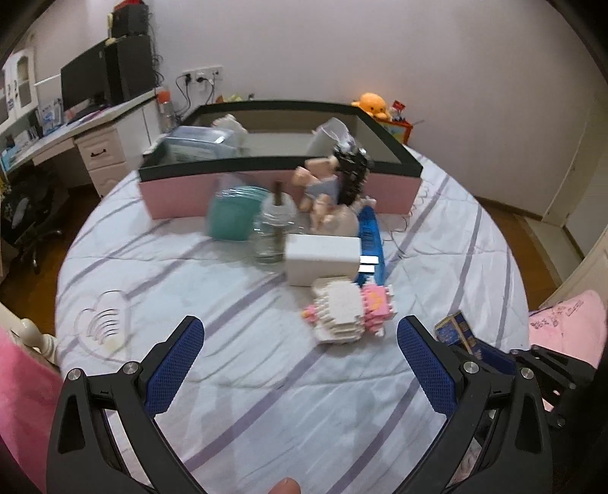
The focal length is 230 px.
Question: Measured from the camera, is the white block at <311, 256> farther or closer than the orange plush?
Answer: closer

Question: Is the width of the white block at <311, 256> shorter than 1 cm?
Answer: No.

Question: quick one: in the image, would the orange plush go down or up to get to the white block at <311, 256>?
Answer: down

